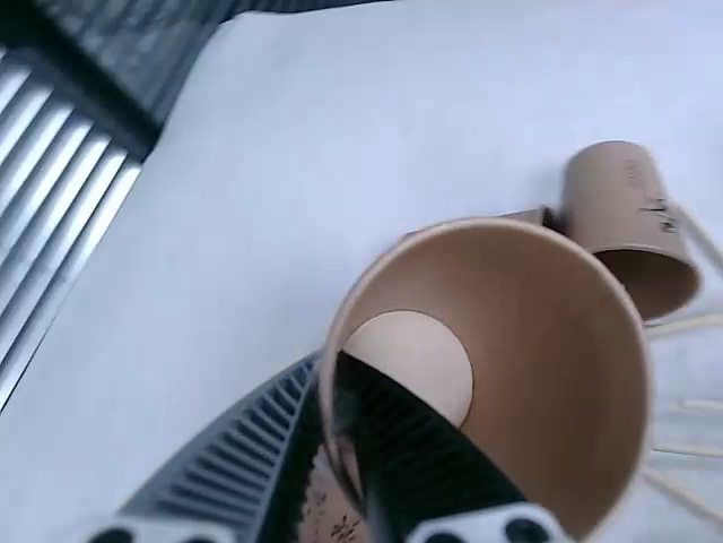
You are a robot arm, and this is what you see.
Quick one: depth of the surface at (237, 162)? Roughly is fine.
approx. 48 cm
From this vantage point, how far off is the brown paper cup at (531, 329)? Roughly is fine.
approx. 17 cm
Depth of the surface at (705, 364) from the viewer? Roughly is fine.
approx. 27 cm
